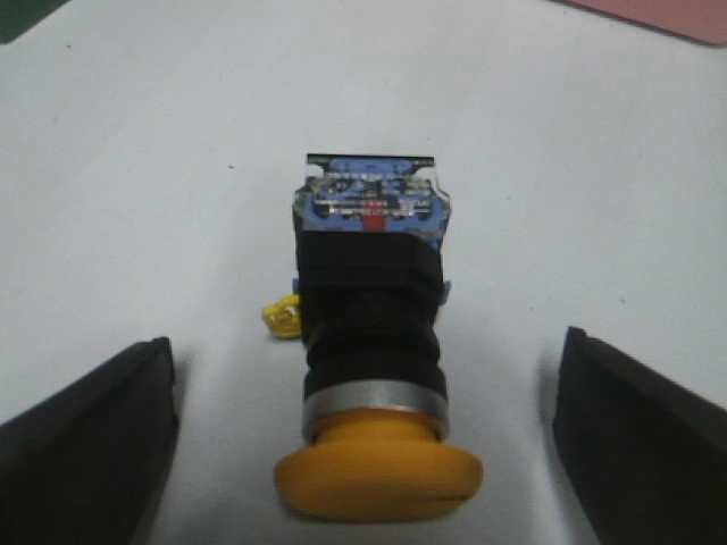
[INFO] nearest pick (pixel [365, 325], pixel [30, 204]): pixel [365, 325]
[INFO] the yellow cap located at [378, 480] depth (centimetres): 9
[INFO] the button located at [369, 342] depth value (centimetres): 11
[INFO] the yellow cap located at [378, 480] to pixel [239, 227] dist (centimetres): 9
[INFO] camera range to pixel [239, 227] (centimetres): 16
